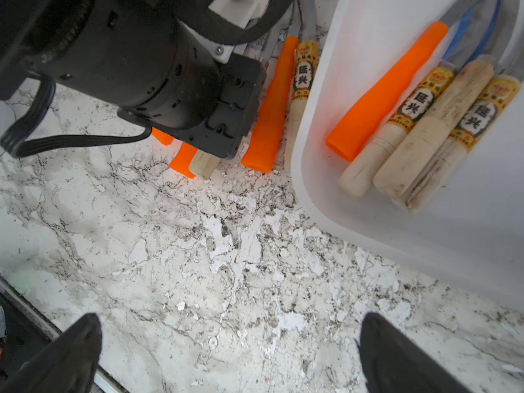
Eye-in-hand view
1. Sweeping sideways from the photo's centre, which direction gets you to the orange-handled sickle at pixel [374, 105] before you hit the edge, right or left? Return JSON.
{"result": "right"}
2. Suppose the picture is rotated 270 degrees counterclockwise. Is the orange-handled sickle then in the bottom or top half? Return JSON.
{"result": "bottom"}
